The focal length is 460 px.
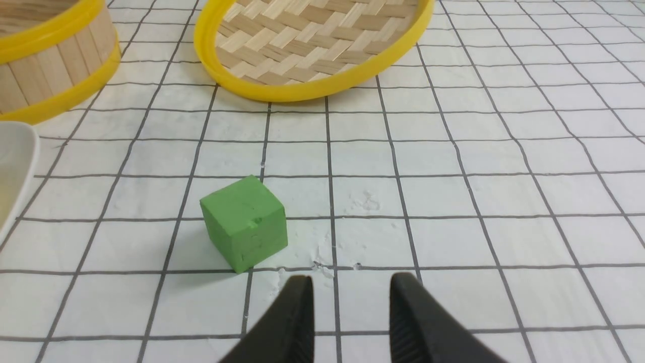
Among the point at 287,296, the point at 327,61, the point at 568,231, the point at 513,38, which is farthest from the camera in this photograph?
the point at 513,38

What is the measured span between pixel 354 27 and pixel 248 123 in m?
0.152

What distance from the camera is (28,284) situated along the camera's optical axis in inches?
9.86

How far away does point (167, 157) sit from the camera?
33.2 centimetres

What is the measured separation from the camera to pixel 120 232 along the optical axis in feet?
0.917

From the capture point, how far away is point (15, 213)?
0.853ft

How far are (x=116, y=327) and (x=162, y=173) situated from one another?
4.68 inches

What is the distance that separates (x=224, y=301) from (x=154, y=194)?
0.330 ft

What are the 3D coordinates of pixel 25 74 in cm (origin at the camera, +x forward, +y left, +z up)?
(33.5, 22.4, 8.4)

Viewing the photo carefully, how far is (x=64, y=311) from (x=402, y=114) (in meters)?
0.276

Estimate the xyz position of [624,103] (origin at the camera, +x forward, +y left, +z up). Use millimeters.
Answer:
(403, -257, 76)

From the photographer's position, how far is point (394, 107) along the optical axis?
39.0 centimetres

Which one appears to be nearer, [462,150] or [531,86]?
[462,150]

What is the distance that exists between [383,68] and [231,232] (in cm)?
20.5

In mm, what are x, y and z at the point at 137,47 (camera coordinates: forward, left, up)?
(455, 193, 142)

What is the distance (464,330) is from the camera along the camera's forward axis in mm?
85

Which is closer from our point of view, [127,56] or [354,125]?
[354,125]

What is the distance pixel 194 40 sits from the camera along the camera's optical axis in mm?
420

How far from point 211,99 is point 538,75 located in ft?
0.992

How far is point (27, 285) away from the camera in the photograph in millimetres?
250

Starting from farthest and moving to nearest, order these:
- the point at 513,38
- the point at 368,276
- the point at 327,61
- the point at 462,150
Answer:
1. the point at 513,38
2. the point at 327,61
3. the point at 462,150
4. the point at 368,276

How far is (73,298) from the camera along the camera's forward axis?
24.5cm

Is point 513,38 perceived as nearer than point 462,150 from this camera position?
No
